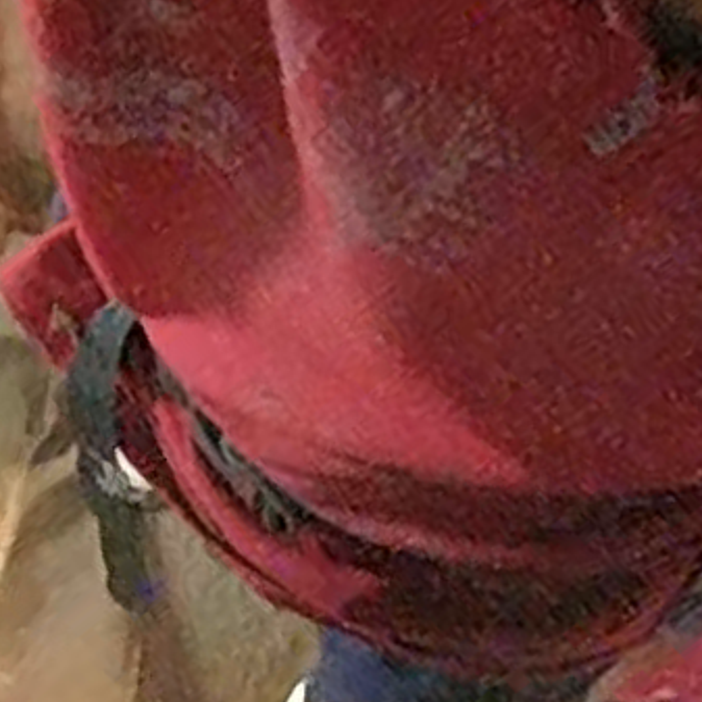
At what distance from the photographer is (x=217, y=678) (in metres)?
1.328

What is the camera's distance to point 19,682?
127.2 cm

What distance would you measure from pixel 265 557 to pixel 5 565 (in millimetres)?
835

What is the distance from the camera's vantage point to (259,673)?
1340mm

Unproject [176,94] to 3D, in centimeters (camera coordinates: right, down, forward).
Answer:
(-4.5, -6.5, 35.6)

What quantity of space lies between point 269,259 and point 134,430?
0.701 ft

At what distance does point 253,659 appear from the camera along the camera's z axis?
52.79 inches

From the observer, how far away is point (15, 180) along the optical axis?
1439 millimetres

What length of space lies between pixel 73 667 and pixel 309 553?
0.838 meters

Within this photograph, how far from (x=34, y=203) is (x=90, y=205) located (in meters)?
1.045

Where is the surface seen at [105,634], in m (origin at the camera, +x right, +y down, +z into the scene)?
(-0.238, 0.275, 1.306)

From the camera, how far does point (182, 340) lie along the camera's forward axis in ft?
1.533

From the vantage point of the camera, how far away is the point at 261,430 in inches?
17.64

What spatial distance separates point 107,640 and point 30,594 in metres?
0.088

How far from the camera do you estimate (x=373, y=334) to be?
338mm

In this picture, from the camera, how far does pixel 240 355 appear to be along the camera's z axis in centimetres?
42.6

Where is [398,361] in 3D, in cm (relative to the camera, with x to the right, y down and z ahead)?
(1.1, 0.3, 34.0)
